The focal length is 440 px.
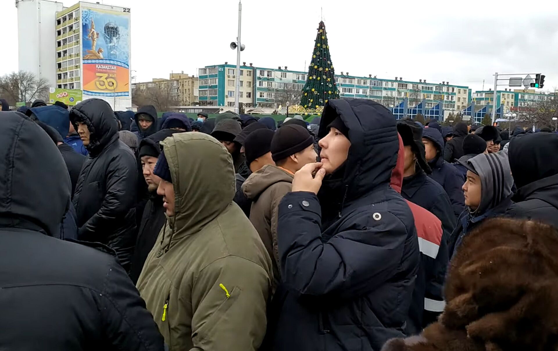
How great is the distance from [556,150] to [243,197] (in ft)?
7.14

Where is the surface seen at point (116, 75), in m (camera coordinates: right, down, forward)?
(-27.07, -16.63, 73.94)

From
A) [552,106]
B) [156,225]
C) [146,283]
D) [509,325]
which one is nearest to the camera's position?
[509,325]

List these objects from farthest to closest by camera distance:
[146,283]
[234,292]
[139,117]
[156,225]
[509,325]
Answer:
[139,117], [156,225], [146,283], [234,292], [509,325]

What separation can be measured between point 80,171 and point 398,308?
388 centimetres

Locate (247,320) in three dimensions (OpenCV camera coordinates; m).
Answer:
(-0.13, 0.61, 1.87)

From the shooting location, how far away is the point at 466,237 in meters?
1.29

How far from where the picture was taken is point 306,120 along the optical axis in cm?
2055

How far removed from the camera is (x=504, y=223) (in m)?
1.21

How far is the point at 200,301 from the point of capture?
1.92 m

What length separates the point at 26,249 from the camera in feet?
4.25

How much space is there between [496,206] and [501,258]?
239 centimetres

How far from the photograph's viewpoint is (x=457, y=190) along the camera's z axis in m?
5.38

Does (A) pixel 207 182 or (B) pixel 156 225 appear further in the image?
(B) pixel 156 225

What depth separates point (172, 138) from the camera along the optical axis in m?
2.12

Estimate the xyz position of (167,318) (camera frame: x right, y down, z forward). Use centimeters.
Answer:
(-51, 65, 201)

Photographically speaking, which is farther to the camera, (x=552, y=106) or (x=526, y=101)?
(x=526, y=101)

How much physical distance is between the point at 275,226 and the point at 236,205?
1.83 ft

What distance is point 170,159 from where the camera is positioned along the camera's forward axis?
2041mm

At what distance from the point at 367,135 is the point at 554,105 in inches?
1624

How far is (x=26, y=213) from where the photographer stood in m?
1.34

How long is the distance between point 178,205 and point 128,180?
2.26 m

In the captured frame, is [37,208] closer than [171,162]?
Yes
